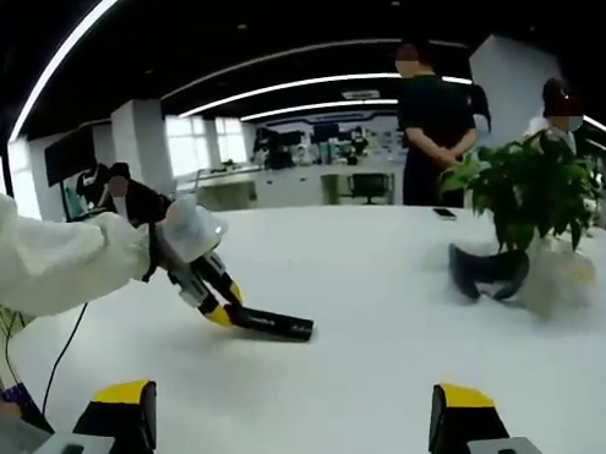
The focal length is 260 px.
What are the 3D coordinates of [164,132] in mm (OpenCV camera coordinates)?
(-2214, -1623, 3608)

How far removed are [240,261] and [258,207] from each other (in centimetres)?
233.0

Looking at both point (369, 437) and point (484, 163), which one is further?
point (484, 163)

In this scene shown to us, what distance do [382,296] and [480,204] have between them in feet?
0.945

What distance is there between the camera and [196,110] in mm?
4293

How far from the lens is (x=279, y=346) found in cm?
34.7

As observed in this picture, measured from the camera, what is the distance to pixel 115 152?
3.227m

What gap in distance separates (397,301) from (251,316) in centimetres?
25.3

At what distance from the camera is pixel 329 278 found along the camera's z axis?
53.1 cm

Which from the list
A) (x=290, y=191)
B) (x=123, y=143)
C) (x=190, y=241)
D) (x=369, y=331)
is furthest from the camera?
(x=123, y=143)

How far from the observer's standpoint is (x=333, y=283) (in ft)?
1.681

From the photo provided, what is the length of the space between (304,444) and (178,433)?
0.487 feet

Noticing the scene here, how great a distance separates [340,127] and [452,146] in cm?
364.1

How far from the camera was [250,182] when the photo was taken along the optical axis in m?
3.090

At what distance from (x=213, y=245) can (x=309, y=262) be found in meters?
0.342

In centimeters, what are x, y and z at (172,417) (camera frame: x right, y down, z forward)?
(-16.0, 22.8, 22.0)

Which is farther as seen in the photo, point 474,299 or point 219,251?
point 219,251

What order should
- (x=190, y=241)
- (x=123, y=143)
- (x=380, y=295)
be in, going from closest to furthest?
(x=190, y=241) < (x=380, y=295) < (x=123, y=143)

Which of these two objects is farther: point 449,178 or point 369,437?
point 449,178

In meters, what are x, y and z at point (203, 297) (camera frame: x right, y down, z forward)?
(-0.139, 0.097, 0.333)

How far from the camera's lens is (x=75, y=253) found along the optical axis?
0.665ft

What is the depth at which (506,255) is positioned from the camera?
39.3cm

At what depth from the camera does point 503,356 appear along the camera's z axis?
252 millimetres
